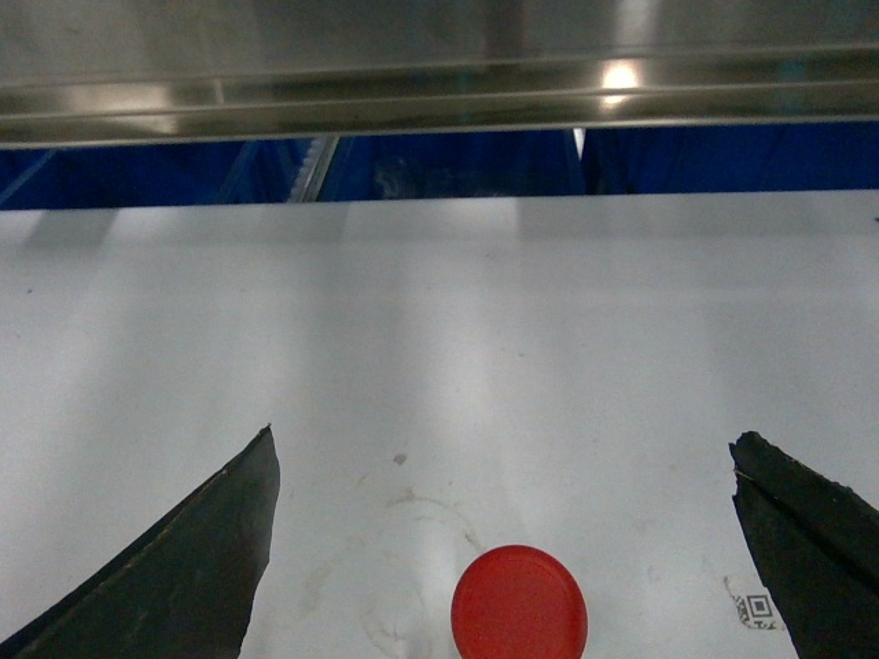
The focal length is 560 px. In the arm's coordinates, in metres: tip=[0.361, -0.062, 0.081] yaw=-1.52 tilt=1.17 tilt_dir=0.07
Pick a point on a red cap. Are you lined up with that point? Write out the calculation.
Red cap: pixel (519, 602)
Going straight down, the gripper lands at: (499, 569)
Gap right in the image ~ 0.006 m
Gap up in the image ~ -0.009 m
Image right, in the arm's axes = (cos(yaw), sin(yaw)) = (cos(-1.52), sin(-1.52)) = (0.051, -0.999)
Image up, in the arm's axes = (-sin(yaw), cos(yaw)) = (0.999, 0.051)
Move = gap right * image right + gap up * image up = 0.006 * (0.051, -0.999) + (-0.009) * (0.999, 0.051) = (-0.009, -0.006) m
Goal = tip + move = (0.361, -0.062) + (-0.009, -0.006) = (0.352, -0.068) m
Length of the move = sqrt((-0.009)**2 + (-0.006)**2) = 0.011 m
Lined up (within 0.02 m)? 0.011 < 0.02, so yes
